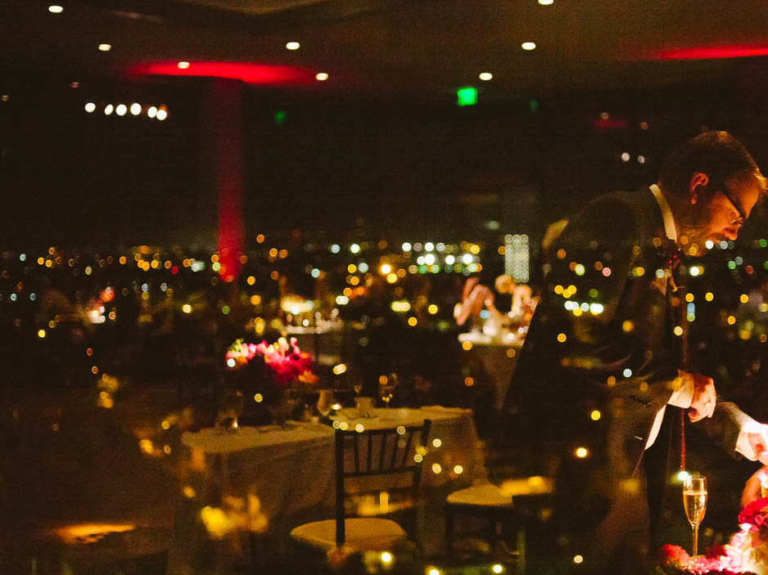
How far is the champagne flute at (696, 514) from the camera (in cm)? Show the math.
Endpoints: (695, 473), (695, 554)
Real size ≈ 17.9 cm
Apparent size = 554 - 473 = 81 px
Focal length ≈ 1010 px
Depth = focal length × real size / apparent size = 1010 × 17.9 / 81 = 223.2 cm
